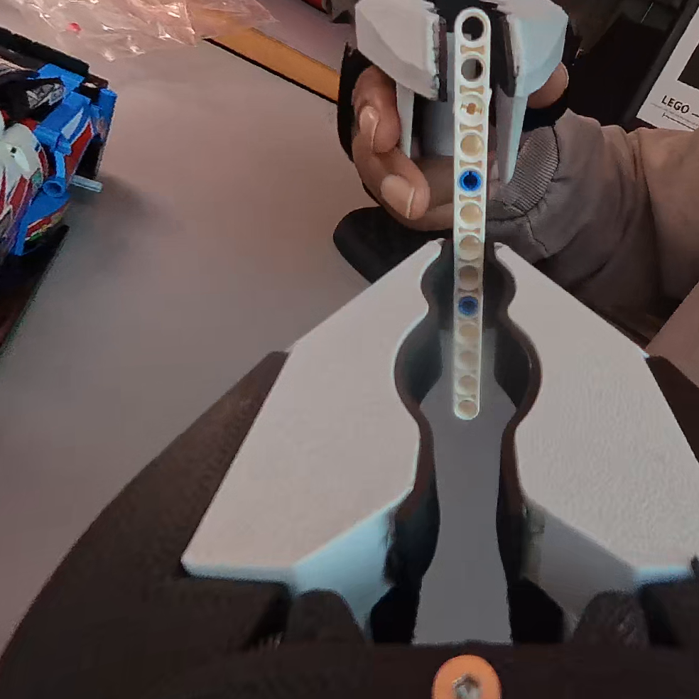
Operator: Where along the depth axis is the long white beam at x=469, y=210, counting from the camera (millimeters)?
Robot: 128mm.
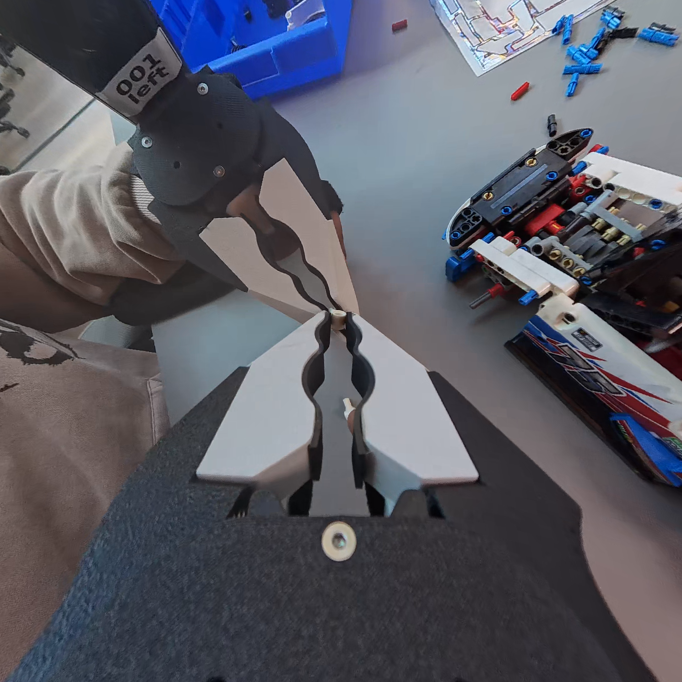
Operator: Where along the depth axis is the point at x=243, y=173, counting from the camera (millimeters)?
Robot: 156mm.
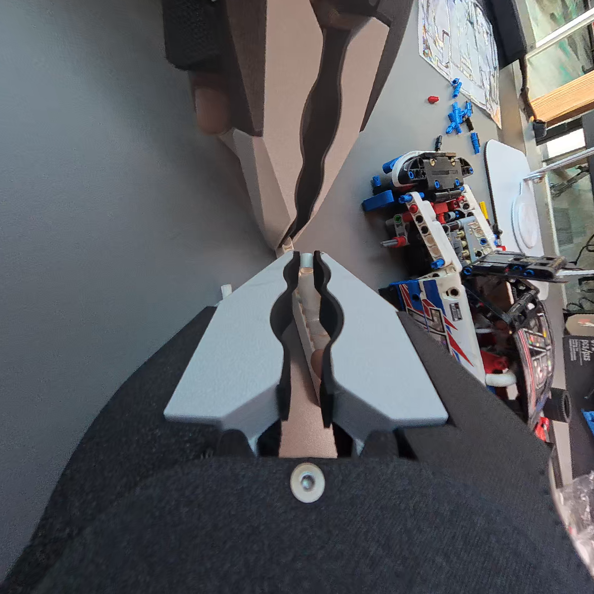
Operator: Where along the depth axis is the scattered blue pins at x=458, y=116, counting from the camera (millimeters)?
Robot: 292mm.
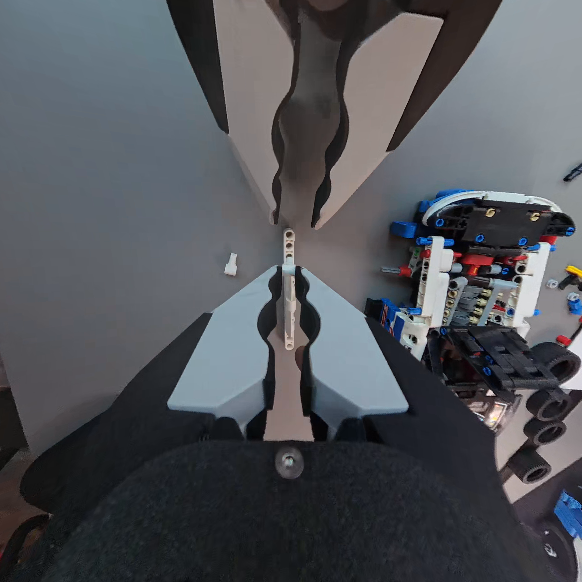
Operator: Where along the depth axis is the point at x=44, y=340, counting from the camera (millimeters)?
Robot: 191mm.
